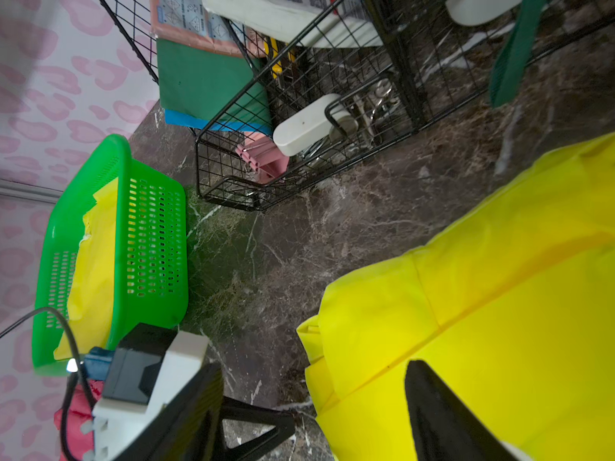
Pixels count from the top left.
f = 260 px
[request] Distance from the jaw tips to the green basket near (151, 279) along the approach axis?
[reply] 0.182 meters
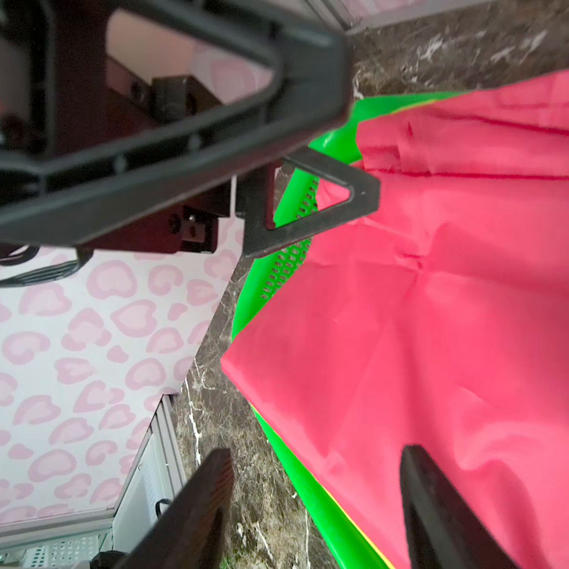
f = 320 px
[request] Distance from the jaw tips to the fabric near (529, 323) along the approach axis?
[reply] 0.052 meters
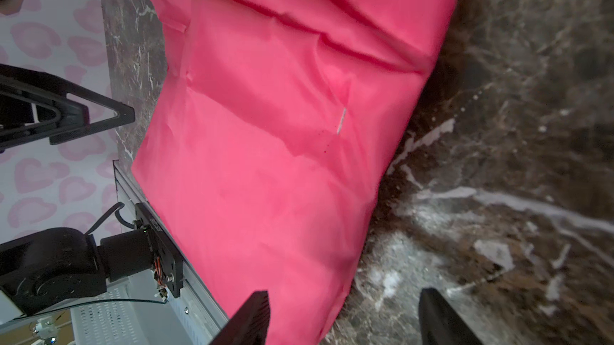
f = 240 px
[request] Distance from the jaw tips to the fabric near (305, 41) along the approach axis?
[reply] 0.047 meters
